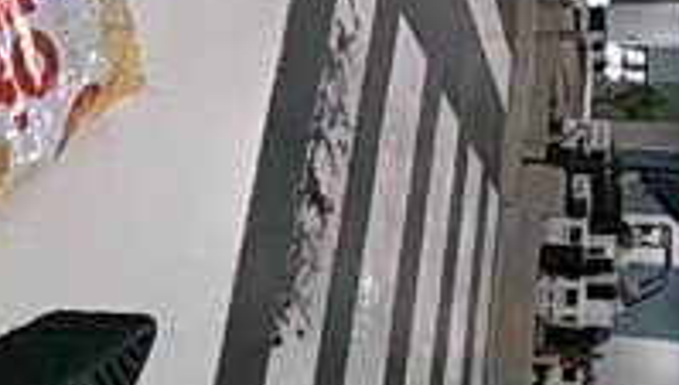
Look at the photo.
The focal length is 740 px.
Comparing the surface at (223,52) with the surface at (394,80), the object at greater depth is the surface at (394,80).
The surface at (250,226) has a depth from the camera of 2.28 m.
The distance between the camera and the surface at (226,144) comes out to 0.62 m.
The z-distance from the camera to the surface at (482,124) is 5.66 m.
From the lens, the surface at (87,15) is about 0.35 m away.
The distance of the surface at (394,80) from the surface at (226,144) is about 2.92 m.
